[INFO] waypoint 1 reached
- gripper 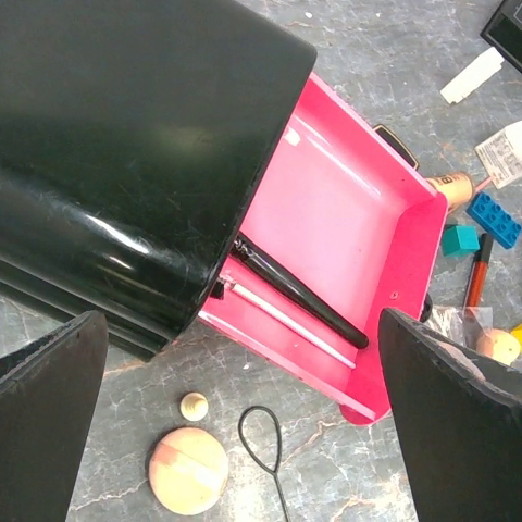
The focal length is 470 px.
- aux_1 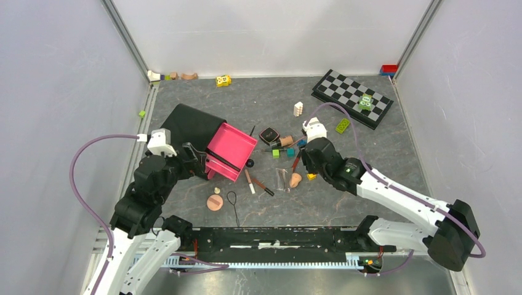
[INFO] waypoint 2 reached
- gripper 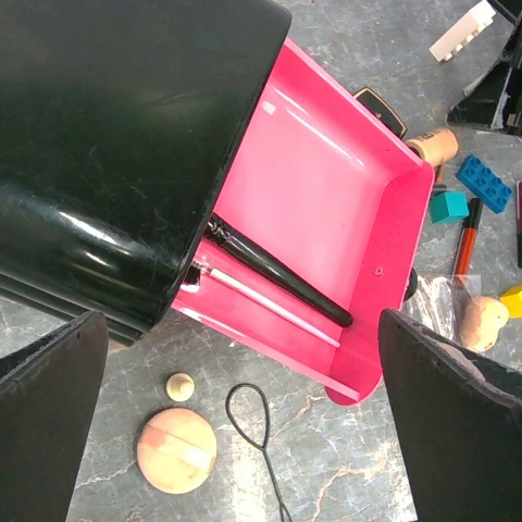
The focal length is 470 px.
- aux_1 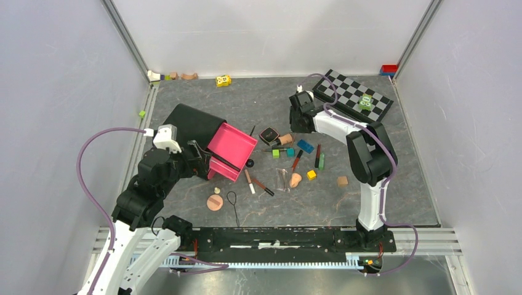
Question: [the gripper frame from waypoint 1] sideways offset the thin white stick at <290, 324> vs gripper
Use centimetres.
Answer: 2.9 right

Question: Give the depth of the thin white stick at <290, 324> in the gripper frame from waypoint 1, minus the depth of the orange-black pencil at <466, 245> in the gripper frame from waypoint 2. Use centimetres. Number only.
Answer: -19.4

